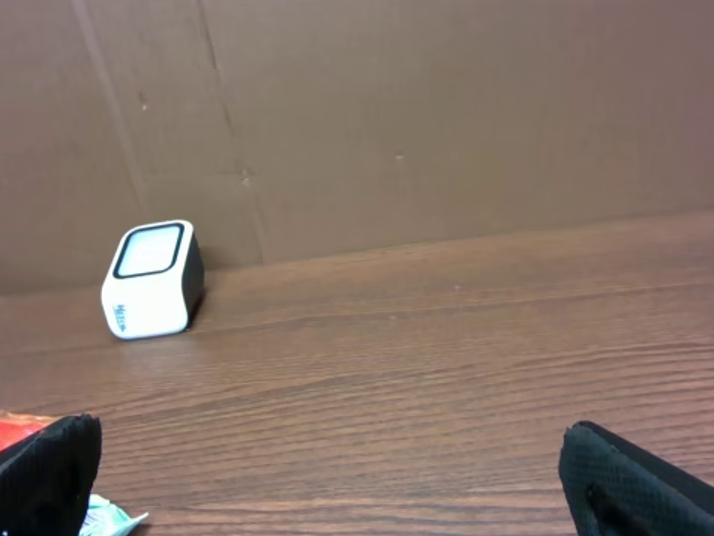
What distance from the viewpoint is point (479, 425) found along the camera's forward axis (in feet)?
1.122

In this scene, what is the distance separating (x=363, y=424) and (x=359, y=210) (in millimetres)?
325

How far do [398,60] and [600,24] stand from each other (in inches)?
8.51

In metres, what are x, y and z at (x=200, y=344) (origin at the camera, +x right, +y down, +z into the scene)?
(-0.160, 0.078, 0.488)

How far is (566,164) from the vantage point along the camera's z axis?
594 millimetres

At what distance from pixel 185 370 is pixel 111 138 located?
327mm

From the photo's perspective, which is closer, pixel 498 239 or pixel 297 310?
pixel 297 310

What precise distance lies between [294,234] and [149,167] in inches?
8.03

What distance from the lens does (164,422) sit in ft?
1.272

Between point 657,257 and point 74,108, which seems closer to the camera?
point 657,257

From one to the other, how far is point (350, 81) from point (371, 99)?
32mm

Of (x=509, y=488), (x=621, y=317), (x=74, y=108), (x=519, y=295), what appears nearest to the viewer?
(x=509, y=488)

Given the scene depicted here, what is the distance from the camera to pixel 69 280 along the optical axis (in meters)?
0.679

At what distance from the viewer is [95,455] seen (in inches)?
3.69

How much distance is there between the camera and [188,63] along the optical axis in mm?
550

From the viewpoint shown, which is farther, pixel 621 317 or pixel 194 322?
pixel 194 322

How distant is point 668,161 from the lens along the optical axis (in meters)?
0.590

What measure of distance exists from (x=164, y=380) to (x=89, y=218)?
1.045 ft

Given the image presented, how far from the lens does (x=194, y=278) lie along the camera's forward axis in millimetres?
556

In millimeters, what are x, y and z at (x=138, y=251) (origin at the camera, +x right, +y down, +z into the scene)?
(-247, -19, 536)

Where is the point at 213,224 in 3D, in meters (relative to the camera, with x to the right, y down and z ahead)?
(-0.191, -0.058, 0.636)

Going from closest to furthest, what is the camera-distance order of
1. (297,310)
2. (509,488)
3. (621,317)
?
(509,488)
(621,317)
(297,310)

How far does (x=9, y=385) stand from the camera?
1.532 feet
